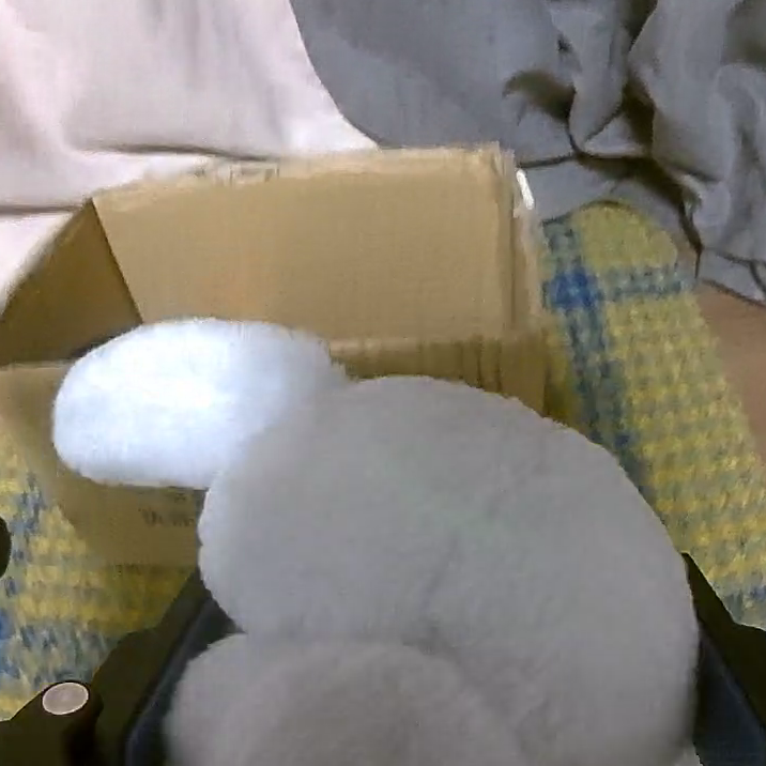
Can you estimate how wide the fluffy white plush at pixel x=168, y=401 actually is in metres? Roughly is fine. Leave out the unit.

0.03

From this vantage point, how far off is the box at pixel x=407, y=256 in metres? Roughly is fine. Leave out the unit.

0.35

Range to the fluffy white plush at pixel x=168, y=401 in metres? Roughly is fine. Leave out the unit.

0.11

